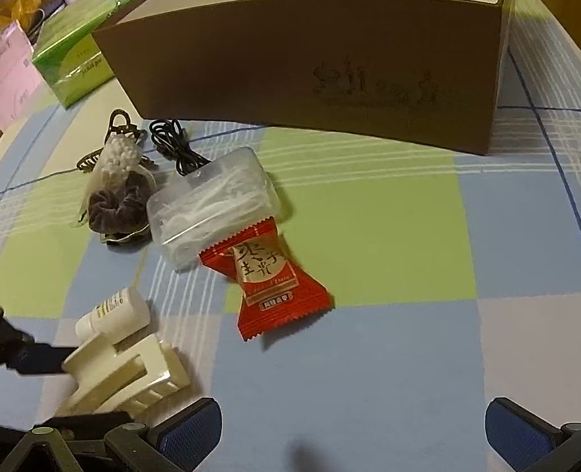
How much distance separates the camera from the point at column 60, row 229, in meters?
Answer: 0.350
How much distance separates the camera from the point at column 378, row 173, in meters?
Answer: 0.277
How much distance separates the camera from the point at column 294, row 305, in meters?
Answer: 0.215
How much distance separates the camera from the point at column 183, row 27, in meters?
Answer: 0.279
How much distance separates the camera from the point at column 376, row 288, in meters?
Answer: 0.224
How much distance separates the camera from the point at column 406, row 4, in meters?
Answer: 0.198
